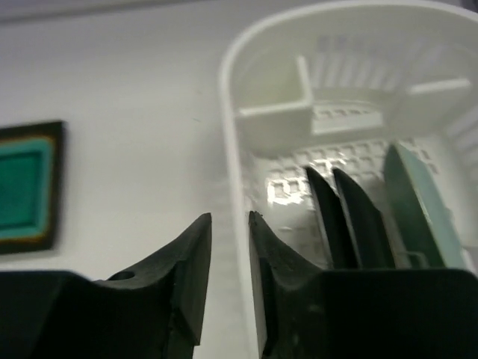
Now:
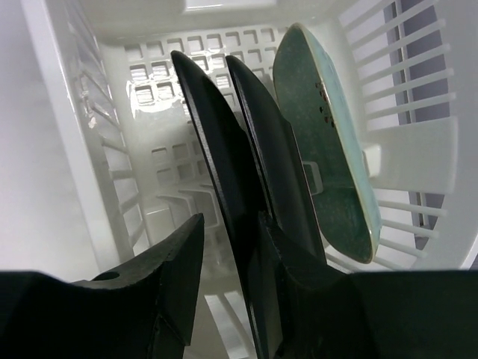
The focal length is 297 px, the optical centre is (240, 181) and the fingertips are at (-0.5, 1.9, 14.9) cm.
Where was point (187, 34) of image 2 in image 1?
[312, 148]
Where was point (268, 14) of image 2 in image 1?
[378, 132]
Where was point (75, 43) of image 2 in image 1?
[241, 155]
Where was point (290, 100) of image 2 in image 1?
[398, 198]
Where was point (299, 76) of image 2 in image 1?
[403, 179]
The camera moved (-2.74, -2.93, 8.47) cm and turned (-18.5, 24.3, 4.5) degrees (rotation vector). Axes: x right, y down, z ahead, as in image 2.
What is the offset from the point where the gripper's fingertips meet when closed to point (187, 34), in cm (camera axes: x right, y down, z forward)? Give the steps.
Match in image 1: (312, 148)
Lens distortion: small, but there's too little parallax to triangulate reliably
Estimated depth ≈ 31.0 cm
Right of the camera ≈ -5.6 cm
Down from the camera ≈ -15.6 cm
From the fingertips = (right, down, depth) − fingertips = (-5.6, -15.6, 31.0) − (-0.5, 1.9, 14.9) = (-5.1, -17.5, 16.1) cm
Between the fingers? no
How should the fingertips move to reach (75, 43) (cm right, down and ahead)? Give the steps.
Match in image 1: (241, 155)
Lens distortion: small, but there's too little parallax to triangulate reliably
Estimated depth ≈ 17.0 cm
Right of the camera ≈ -9.6 cm
Down from the camera ≈ -8.1 cm
From the fingertips = (right, down, depth) − fingertips = (-9.6, -8.1, 17.0) − (-0.5, 1.9, 14.9) = (-9.1, -10.0, 2.1) cm
Between the fingers? no
